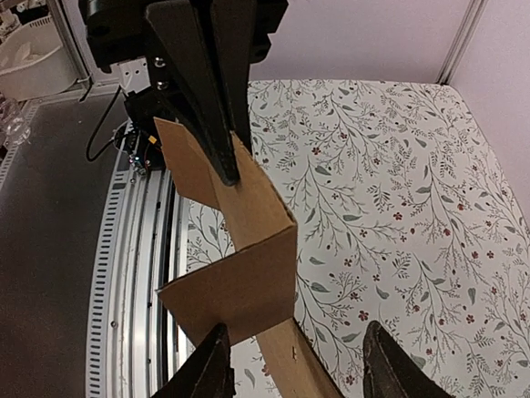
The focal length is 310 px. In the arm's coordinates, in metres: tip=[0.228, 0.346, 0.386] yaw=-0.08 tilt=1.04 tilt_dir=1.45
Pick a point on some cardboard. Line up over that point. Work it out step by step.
Cardboard: at (246, 290)
Spot straight below the gripper: (278, 361)
Error right in the image ≈ -0.017 m
Error up in the image ≈ 0.016 m
Image right, in the arm's axes = (cos(yaw), sin(yaw)) = (cos(-0.08), sin(-0.08)) = (0.997, -0.080)
Image up, in the arm's axes = (-sin(yaw), cos(yaw)) = (0.080, 0.997)
Move = error right · image right + error up · image up = -0.017 · (0.997, -0.080) + 0.016 · (0.080, 0.997) = (-0.016, 0.017) m
New position = tip + move = (0.228, 0.346) + (-0.016, 0.017) = (0.212, 0.363) m
Length of the move = √((-0.016)² + 0.017²) = 0.023 m
Lined up before the move (within 0.02 m)? 0.023 ≥ 0.02, so no
